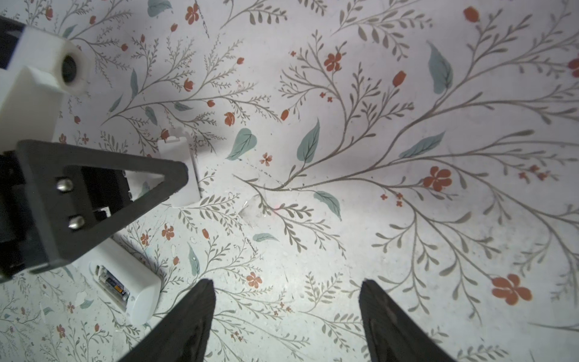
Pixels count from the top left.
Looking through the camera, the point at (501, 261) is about 12.6 centimeters away.
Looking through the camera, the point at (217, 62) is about 18.3 centimeters away.
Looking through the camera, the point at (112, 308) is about 24.9 centimeters away.
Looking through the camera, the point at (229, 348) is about 19.6 centimeters away.
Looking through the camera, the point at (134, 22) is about 21.2 centimeters away.
